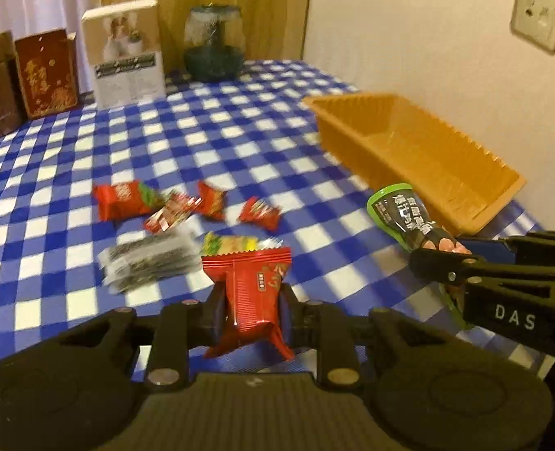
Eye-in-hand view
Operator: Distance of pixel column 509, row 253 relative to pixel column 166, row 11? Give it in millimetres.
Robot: About 698mm
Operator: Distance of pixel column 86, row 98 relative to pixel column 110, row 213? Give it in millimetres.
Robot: About 410mm
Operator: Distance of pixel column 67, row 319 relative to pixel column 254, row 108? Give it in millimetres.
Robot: About 431mm
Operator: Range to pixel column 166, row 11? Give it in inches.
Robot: About 20in
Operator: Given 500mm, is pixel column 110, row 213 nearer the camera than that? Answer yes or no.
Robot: Yes
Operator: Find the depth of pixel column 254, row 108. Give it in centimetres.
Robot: About 50cm
